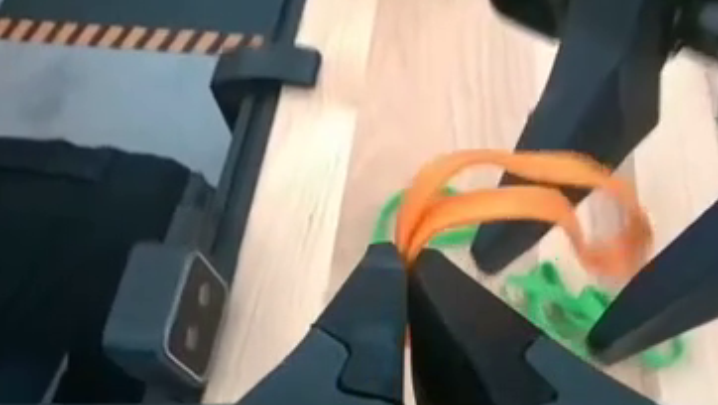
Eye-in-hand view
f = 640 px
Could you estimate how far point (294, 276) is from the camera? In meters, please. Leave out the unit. 0.296
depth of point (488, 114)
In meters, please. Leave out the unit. 0.333
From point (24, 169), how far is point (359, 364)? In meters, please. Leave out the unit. 0.564
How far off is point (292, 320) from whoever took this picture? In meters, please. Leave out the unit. 0.285
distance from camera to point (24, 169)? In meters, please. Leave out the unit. 0.548
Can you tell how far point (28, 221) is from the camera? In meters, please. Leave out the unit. 0.526
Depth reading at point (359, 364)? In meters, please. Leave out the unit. 0.066
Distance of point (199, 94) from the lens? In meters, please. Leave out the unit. 1.362
